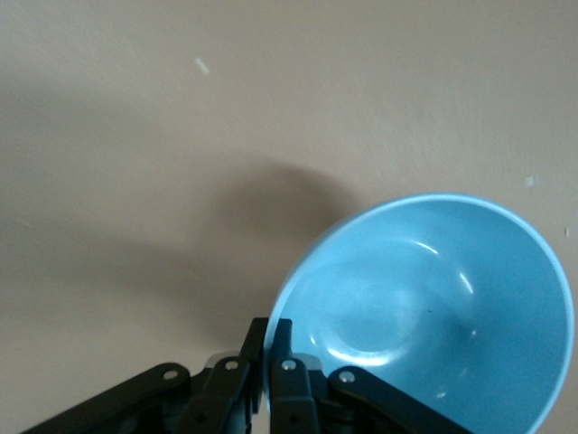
**Question:** Checking: how far is the surface at (x=245, y=218) from the surface at (x=374, y=108)?
(A) 2.2 inches (B) 4.2 inches
**Answer:** (B) 4.2 inches

**Question:** What is the true 3D distance from the surface at (x=453, y=245) to the surface at (x=529, y=304)?
(A) 1.7 inches (B) 0.9 inches
**Answer:** (A) 1.7 inches

**Question:** What's the camera's distance to the surface at (x=461, y=136)?
(A) 9.1 inches (B) 5.8 inches
**Answer:** (A) 9.1 inches

**Question:** Camera-to-surface at (x=529, y=304) range?
(A) 3.6 inches (B) 6.4 inches
**Answer:** (B) 6.4 inches

**Question:** What's the z-distance of the surface at (x=245, y=218) from the camera?
(A) 8.6 inches (B) 5.2 inches
**Answer:** (A) 8.6 inches

**Question:** Next: depth of the surface at (x=374, y=108) minus depth of the surface at (x=381, y=409).
(A) 9.7 inches (B) 4.8 inches (C) 2.3 inches (D) 1.1 inches
**Answer:** (B) 4.8 inches

**Question:** Is the surface at (x=453, y=245) out past 10 inches from the camera?
(A) Yes (B) No
**Answer:** (B) No

**Question:** Could you estimate how far the surface at (x=319, y=186) is from the camera?
(A) 31.3 inches (B) 8.8 inches (C) 16.6 inches
**Answer:** (B) 8.8 inches

